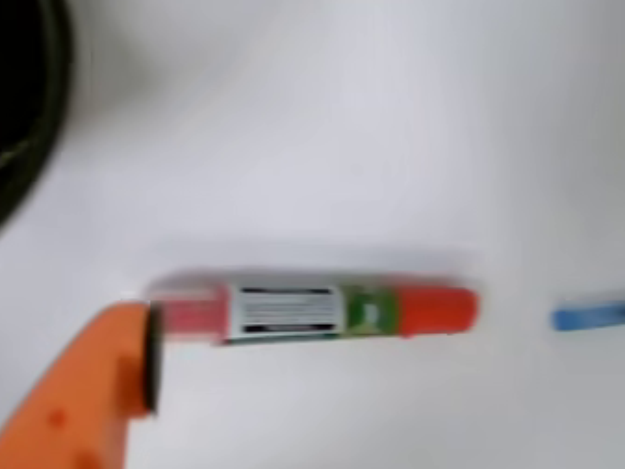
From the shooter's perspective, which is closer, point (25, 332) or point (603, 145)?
point (25, 332)

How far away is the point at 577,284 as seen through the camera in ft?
0.950

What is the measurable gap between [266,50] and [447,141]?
0.080 m

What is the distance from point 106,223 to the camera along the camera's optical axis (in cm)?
21.6

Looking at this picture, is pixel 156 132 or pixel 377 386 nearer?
pixel 156 132

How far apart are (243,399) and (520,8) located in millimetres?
182

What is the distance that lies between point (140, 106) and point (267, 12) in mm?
54

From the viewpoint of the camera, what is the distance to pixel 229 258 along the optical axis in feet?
0.771

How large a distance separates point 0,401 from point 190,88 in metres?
0.133

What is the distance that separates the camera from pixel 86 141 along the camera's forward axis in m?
0.204

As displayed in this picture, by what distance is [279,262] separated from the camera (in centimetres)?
24.2

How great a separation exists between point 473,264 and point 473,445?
8.6cm

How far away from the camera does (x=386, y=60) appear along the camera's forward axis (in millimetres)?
228

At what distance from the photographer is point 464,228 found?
0.263m

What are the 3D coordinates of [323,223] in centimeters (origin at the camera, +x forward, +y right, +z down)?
(24.2, 0.4, -0.4)

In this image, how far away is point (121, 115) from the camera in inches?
8.05

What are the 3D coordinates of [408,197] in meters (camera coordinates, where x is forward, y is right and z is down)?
(0.250, 0.037, -0.015)

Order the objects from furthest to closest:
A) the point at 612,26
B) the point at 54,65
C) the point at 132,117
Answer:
the point at 612,26 > the point at 132,117 > the point at 54,65

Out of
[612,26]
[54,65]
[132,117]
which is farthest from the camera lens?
[612,26]

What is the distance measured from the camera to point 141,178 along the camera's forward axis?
21.5cm

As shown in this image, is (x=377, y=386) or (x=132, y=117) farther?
(x=377, y=386)

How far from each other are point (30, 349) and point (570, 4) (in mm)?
236

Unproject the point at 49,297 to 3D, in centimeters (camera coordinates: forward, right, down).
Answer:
(21.9, -9.3, 2.3)
